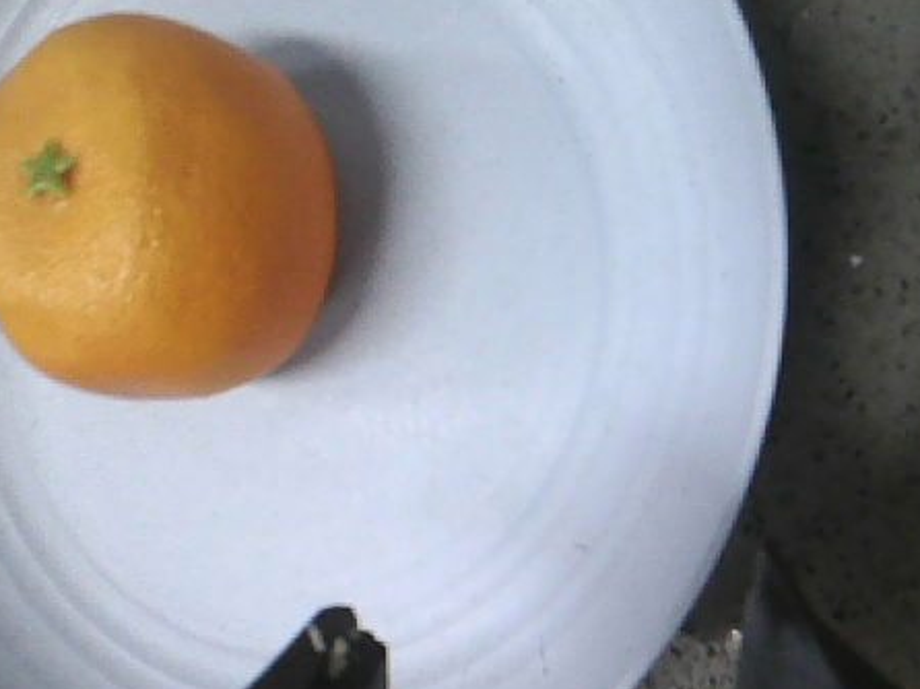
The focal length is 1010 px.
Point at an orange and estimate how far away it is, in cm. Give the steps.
Location: (137, 199)
Edges: (137, 15), (137, 395)
Apparent span = 395 - 15 = 380 px
Actual span: about 7.0 cm
Depth = focal length * actual span / apparent span = 1010 * 7.0 / 380 = 18.6 cm
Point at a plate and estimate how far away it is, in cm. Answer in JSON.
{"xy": [498, 456], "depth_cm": 21.7}
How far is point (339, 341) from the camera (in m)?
0.230
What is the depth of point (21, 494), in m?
0.251
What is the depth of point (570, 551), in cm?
20.7
